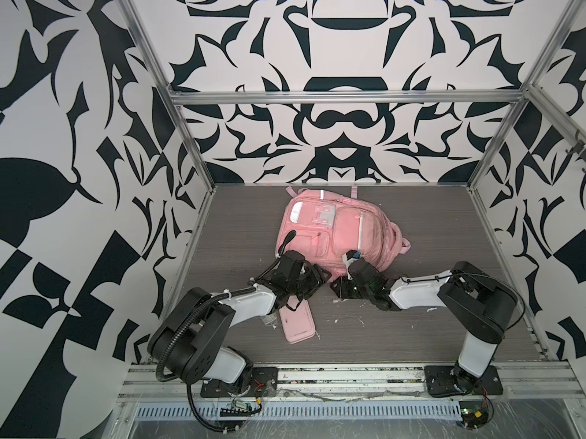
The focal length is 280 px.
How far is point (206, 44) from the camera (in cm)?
83.9
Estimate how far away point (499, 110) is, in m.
1.012
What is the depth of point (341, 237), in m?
0.975
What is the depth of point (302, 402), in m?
0.726
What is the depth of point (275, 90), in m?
0.945
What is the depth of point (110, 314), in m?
0.715
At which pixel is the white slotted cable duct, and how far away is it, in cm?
(405, 410), 71.8 cm
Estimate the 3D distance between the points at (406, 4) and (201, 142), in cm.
86.4
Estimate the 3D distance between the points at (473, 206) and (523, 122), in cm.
37.0
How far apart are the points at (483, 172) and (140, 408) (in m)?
1.423
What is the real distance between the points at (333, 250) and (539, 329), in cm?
71.4
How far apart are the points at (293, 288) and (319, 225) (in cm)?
31.7
